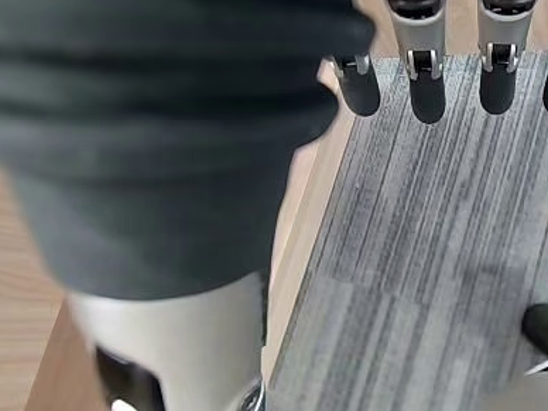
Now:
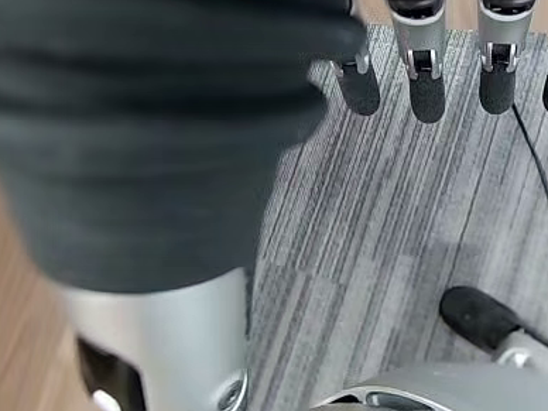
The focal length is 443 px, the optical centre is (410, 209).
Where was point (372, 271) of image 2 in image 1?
[452, 291]
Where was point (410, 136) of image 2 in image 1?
[484, 157]
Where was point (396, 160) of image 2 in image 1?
[472, 181]
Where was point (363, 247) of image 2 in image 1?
[444, 267]
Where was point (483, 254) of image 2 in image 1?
out of view
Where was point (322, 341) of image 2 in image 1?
[407, 359]
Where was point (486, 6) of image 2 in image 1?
on the gripper
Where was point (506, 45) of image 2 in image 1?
on the gripper
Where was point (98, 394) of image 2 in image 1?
on the gripper
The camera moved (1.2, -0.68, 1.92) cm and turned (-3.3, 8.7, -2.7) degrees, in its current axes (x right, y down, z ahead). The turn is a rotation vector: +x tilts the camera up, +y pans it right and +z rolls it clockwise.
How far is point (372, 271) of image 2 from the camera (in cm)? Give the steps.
In image 1: (452, 291)
Lens distortion: small
With the camera's turn undone = (452, 291) rotated by (3.3, -8.7, 2.7) degrees = (381, 265)
Parallax in x = 381 − 372 = 9 px, too small to triangulate
Depth by eye ≈ 59.1 cm
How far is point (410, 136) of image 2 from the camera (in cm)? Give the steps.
In image 1: (484, 157)
Lens distortion: small
With the camera's turn undone = (484, 157) rotated by (3.3, -8.7, 2.7) degrees = (419, 134)
Parallax in x = 419 − 410 = 9 px, too small to triangulate
Depth by eye ≈ 60.7 cm
